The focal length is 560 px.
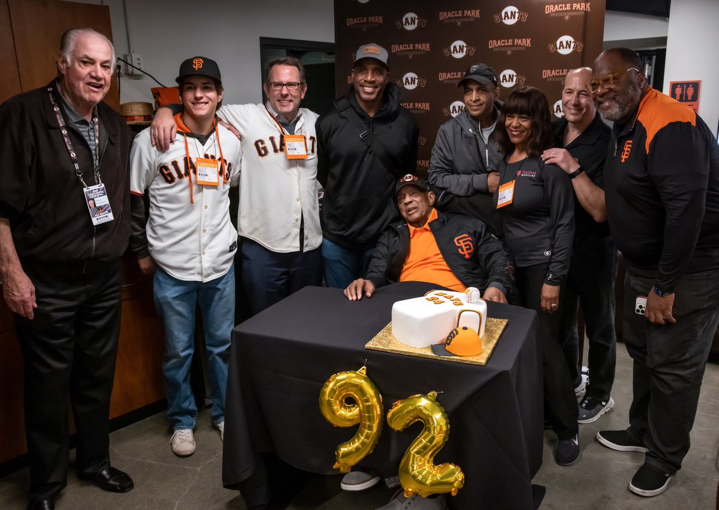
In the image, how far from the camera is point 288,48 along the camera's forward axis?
209 inches

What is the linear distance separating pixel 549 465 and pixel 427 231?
1.12 metres

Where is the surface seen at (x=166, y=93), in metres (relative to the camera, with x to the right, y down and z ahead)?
(-1.18, -0.99, 3.44)

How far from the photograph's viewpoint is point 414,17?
137 inches

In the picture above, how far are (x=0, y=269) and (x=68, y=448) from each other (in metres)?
0.74

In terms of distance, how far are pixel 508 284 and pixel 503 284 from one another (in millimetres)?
23

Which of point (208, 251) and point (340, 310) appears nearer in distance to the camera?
point (340, 310)

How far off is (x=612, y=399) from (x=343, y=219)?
5.49 ft

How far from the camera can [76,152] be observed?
6.44 feet

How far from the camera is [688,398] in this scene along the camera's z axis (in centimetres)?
207

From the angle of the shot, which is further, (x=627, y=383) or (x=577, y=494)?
(x=627, y=383)

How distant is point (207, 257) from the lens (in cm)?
241

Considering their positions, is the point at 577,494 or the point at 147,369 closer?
the point at 577,494

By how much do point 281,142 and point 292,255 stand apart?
52 cm

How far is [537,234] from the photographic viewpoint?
2295 millimetres

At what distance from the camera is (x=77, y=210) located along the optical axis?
196cm

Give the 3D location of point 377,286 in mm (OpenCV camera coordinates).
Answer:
(80, 136, 2451)

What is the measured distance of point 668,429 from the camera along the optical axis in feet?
6.95

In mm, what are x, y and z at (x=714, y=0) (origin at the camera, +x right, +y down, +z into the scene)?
(3231, -2318, 5102)

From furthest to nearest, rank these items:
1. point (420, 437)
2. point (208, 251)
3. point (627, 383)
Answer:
1. point (627, 383)
2. point (208, 251)
3. point (420, 437)

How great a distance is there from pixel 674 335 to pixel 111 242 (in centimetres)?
209

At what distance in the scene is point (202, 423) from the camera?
2.78 m

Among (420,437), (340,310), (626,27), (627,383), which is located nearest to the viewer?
(420,437)
